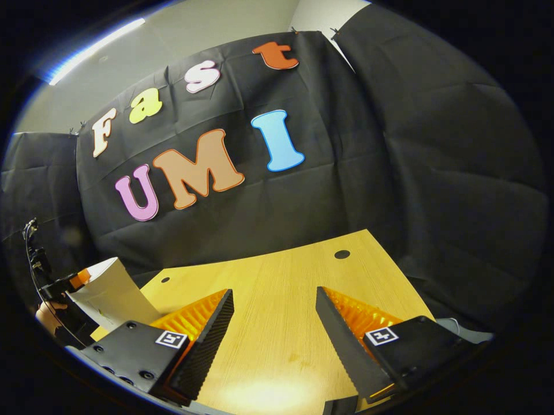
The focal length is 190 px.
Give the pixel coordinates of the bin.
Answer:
[109,294]

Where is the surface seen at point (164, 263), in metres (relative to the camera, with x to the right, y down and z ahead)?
(-0.666, 0.357, 0.930)

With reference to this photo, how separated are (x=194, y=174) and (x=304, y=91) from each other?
70.4 cm

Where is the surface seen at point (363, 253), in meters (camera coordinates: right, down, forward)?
(0.316, 0.181, 0.615)

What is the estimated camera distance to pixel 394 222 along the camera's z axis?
34.90 inches

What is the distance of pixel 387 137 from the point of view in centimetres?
78.2

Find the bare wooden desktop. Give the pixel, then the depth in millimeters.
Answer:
(280,276), 616 millimeters

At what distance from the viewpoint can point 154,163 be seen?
2.670 feet

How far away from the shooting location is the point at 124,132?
30.23 inches

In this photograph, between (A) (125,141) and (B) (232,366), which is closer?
(B) (232,366)

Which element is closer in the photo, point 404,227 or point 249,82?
point 249,82

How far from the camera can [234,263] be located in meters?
0.820

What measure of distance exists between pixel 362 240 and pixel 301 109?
0.713 metres

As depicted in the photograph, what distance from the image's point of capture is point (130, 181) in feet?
2.709

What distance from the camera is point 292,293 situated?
0.500 meters

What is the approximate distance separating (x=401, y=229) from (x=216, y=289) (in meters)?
0.990

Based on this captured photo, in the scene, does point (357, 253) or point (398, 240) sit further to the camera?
point (398, 240)

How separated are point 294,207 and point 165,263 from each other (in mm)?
822

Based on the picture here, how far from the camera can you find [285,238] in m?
0.892
